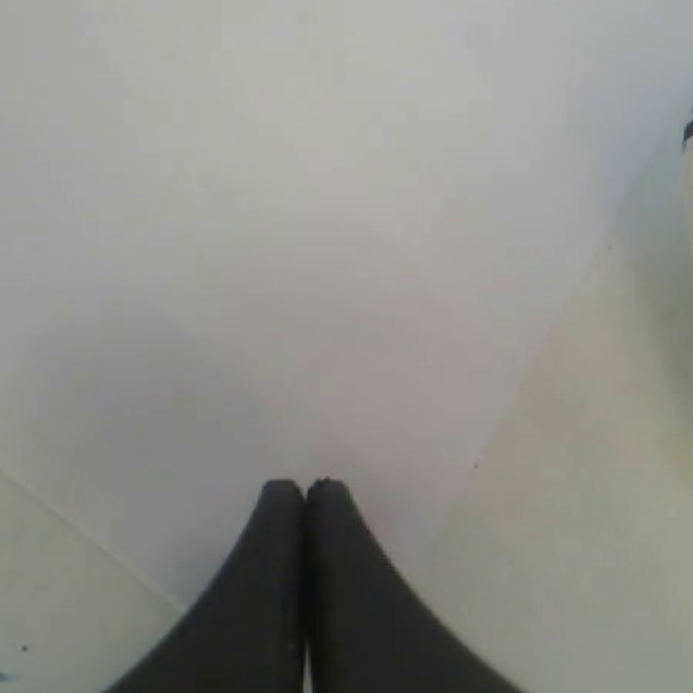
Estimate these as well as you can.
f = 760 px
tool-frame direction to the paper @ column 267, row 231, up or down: up
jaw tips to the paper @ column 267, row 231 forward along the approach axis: 1.7 inches
